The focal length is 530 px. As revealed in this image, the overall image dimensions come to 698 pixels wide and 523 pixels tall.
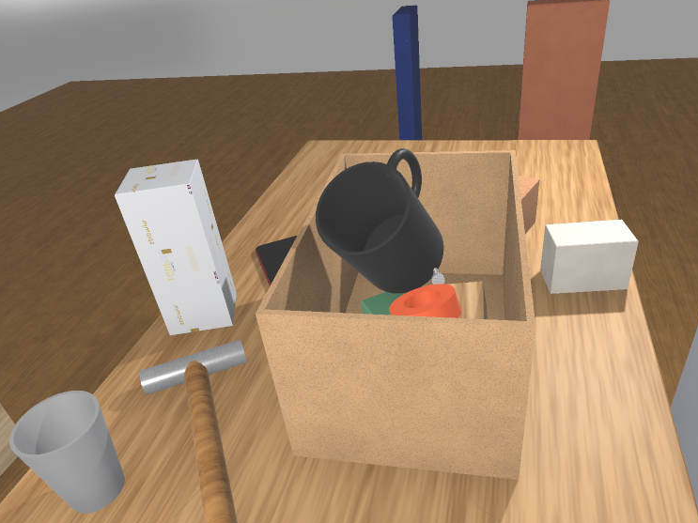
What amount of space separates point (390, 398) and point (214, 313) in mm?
302

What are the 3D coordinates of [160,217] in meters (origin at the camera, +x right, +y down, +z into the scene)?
(-0.201, -0.047, 0.573)

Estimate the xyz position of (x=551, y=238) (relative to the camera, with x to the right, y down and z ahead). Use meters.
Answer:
(0.238, -0.026, 0.624)

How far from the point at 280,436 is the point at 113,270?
2170mm

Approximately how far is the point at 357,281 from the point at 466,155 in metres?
0.22

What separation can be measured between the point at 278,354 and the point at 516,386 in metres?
0.18

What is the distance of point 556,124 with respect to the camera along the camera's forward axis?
196.9cm

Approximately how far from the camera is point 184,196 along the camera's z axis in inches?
22.16

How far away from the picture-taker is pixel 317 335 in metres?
0.40

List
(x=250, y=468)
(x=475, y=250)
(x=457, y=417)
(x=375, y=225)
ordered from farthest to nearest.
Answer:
1. (x=475, y=250)
2. (x=375, y=225)
3. (x=250, y=468)
4. (x=457, y=417)

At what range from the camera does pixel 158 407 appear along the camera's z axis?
563mm

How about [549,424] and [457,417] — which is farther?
[549,424]

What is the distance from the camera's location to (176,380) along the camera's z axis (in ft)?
1.88

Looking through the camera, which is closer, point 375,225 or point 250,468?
point 250,468

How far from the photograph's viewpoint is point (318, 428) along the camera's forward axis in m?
0.46

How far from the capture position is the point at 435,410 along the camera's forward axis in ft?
1.38

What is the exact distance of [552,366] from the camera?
1.797 feet

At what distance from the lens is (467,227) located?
2.150 feet

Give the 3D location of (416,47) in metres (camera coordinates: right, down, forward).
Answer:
(0.290, -0.916, 2.291)

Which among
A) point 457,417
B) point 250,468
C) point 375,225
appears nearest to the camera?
point 457,417

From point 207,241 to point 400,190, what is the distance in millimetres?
227

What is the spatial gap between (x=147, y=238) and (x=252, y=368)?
18.2 cm

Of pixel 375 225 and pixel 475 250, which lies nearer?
pixel 375 225
